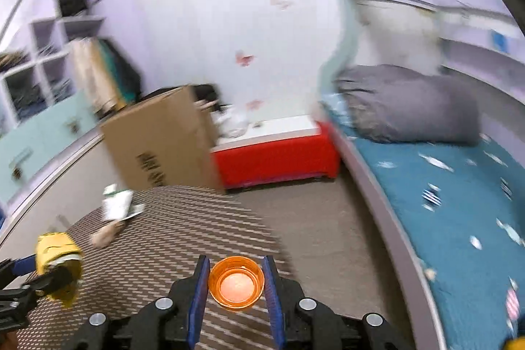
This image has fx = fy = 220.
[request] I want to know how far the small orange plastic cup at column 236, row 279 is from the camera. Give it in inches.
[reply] Close to 5.0 inches.
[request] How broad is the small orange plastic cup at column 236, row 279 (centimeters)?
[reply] roughly 3.2 centimeters
